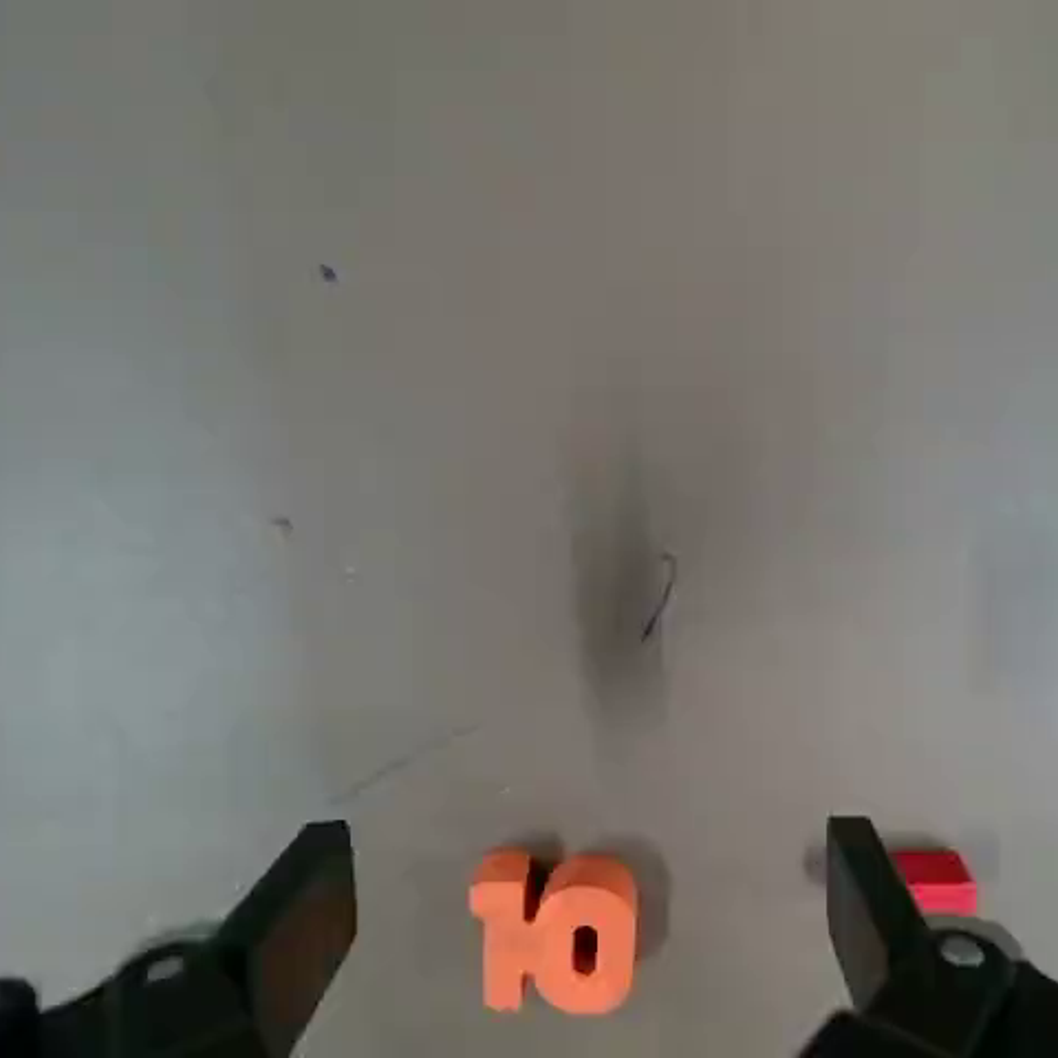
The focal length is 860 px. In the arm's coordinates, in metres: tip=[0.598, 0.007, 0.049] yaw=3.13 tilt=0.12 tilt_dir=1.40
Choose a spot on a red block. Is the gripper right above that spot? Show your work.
Red block: at (942, 887)
Going straight down, the gripper lands at: (612, 717)
Error right in the image: about 0.077 m
Error up in the image: about -0.038 m
Image right, in the arm's axes = (cos(yaw), sin(yaw)) = (cos(3.13), sin(3.13)) = (-1.000, 0.012)
Image up, in the arm's axes = (-sin(yaw), cos(yaw)) = (-0.012, -1.000)
Move = error right * image right + error up * image up = 0.077 * (-1.000, 0.012) + (-0.038) * (-0.012, -1.000) = (-0.077, 0.039) m
New position = tip + move = (0.598, 0.007) + (-0.077, 0.039) = (0.521, 0.046) m
Length of the move = sqrt((-0.077)^2 + 0.039^2) = 0.086 m
Lined up (within 0.02 m)? 0.086 >= 0.02, so no
